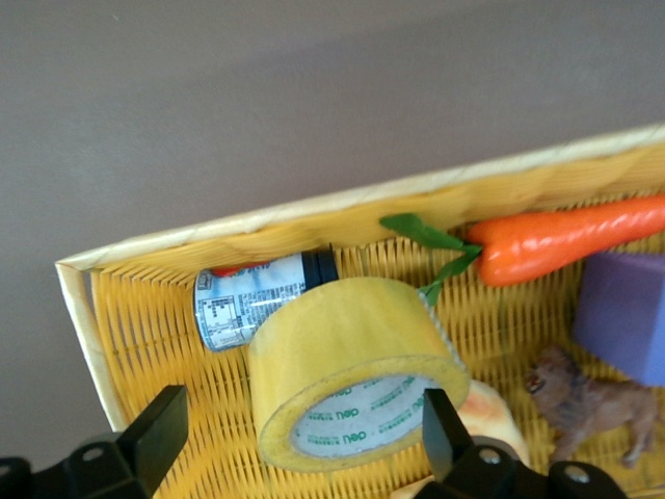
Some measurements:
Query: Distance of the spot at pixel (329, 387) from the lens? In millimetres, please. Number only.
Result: 172
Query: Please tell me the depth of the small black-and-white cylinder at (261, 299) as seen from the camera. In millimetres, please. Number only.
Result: 211
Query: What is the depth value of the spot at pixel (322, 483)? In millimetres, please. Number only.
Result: 282
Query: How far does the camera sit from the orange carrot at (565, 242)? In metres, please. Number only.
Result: 0.223
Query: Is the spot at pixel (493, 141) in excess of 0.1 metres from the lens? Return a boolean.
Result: True
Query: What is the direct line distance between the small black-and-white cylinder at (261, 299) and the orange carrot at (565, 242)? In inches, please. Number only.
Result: 6.7
